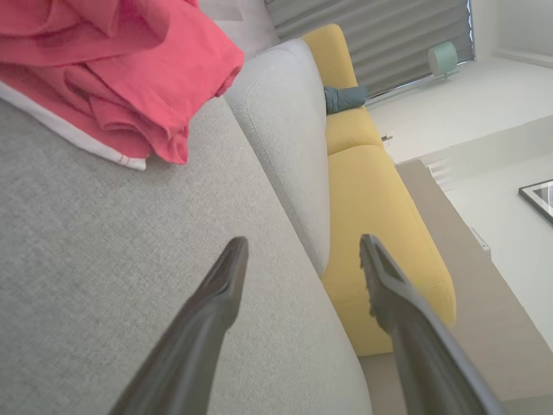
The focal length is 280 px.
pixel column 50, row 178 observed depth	0.15 metres
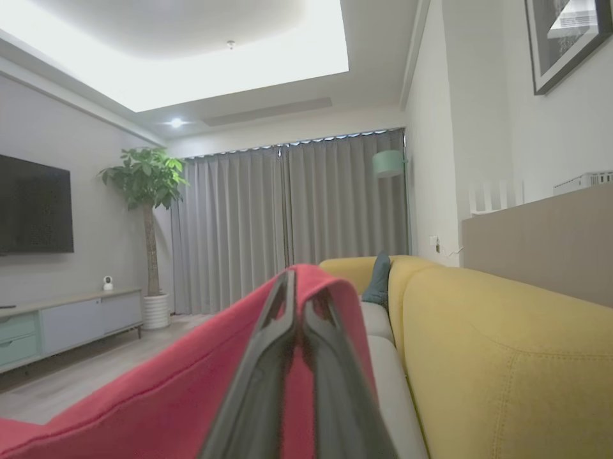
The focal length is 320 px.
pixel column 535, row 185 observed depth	1.42 metres
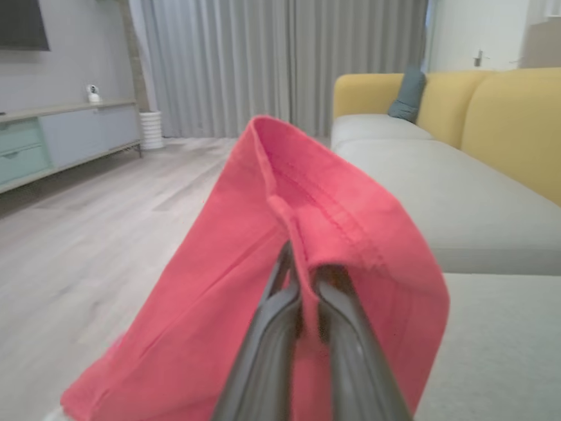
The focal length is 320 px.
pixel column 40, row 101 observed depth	2.38 metres
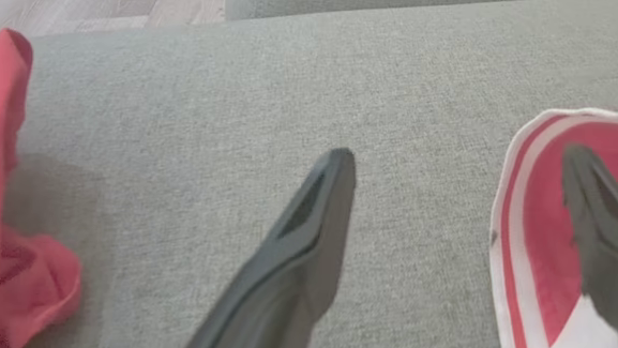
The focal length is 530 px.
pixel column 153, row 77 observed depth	0.31 metres
